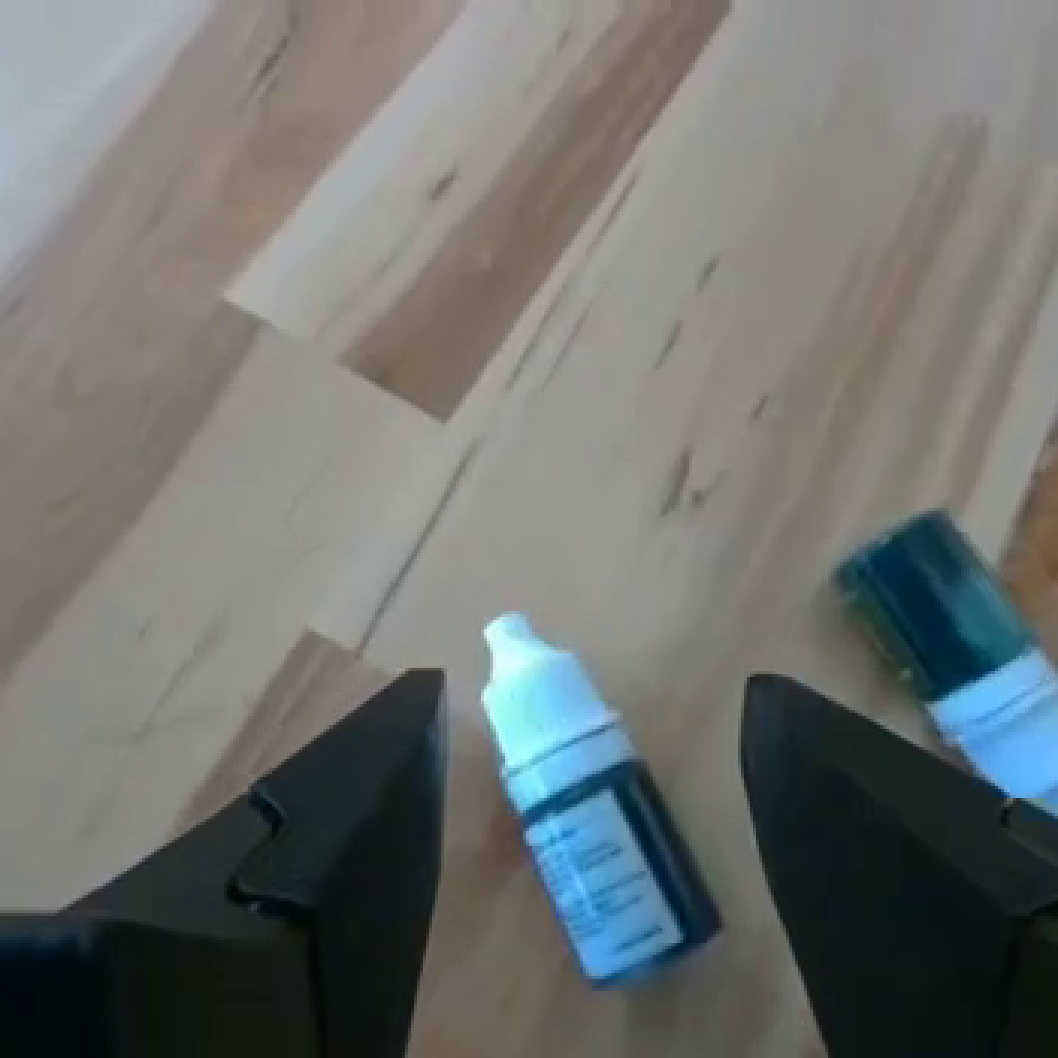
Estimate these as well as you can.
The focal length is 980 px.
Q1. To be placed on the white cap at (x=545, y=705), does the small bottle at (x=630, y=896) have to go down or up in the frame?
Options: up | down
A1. up

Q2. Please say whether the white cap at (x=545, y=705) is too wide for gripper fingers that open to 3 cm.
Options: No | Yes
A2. No

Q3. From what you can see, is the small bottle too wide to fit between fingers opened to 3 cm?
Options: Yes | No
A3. No

